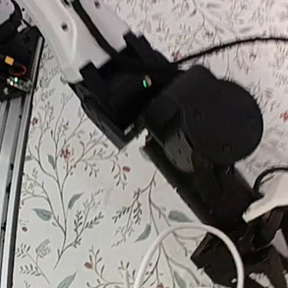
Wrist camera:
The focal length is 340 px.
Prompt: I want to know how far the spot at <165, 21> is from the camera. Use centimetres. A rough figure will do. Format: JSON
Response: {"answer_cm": 59}

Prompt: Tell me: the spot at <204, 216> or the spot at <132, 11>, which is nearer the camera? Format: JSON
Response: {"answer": "spot at <204, 216>"}

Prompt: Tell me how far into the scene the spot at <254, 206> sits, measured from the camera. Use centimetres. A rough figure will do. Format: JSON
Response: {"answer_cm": 26}

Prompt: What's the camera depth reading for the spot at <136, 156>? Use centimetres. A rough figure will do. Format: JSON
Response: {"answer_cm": 44}

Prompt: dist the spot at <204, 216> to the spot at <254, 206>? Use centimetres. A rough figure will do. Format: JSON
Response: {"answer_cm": 4}

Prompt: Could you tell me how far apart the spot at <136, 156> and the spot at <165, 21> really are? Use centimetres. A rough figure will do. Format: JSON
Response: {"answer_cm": 29}

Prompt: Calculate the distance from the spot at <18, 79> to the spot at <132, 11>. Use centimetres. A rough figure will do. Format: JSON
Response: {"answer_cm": 26}

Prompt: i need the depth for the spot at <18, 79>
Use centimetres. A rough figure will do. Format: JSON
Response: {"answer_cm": 55}

